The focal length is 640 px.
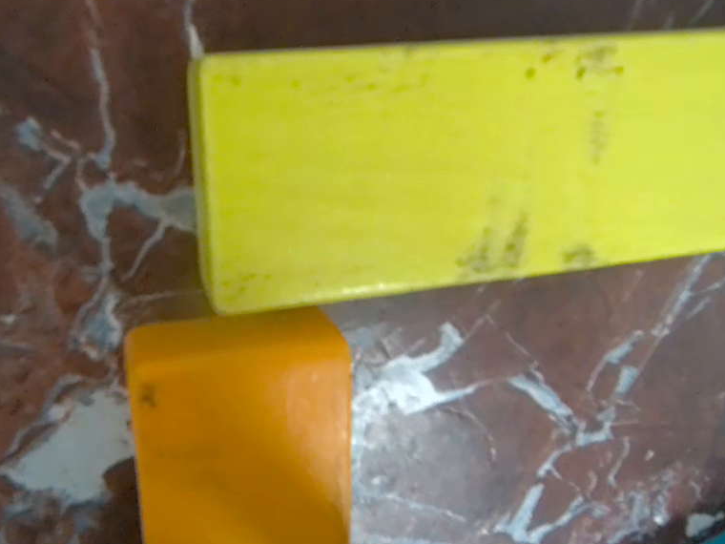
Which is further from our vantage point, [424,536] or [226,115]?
[424,536]

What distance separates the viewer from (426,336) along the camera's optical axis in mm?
105

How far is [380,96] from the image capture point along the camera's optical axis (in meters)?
0.08

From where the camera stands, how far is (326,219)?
0.08m

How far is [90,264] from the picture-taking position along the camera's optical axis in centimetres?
8.2

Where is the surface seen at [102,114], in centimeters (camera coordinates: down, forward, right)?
(-1.9, 7.7, -3.4)

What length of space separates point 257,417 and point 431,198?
0.111ft

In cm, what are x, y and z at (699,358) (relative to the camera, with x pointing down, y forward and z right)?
(1.4, 12.8, 5.8)

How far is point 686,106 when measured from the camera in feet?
0.30

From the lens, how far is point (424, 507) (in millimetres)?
115

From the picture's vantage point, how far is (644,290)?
0.388 ft

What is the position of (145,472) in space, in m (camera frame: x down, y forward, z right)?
(0.023, 0.078, -0.028)

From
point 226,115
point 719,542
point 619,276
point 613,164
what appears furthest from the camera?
point 719,542

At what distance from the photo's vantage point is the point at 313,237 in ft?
0.26

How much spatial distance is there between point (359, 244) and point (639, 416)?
7.3 cm

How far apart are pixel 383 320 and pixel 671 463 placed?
0.07 metres

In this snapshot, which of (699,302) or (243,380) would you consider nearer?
(243,380)

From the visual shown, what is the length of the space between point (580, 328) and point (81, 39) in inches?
3.51

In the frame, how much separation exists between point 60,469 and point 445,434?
2.43 inches

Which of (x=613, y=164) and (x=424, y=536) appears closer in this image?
(x=613, y=164)

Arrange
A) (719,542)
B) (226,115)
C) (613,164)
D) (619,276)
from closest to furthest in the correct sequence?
(226,115) < (613,164) < (619,276) < (719,542)

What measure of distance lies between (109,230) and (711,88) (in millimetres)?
82

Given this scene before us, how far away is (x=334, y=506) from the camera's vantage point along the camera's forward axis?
0.09 metres
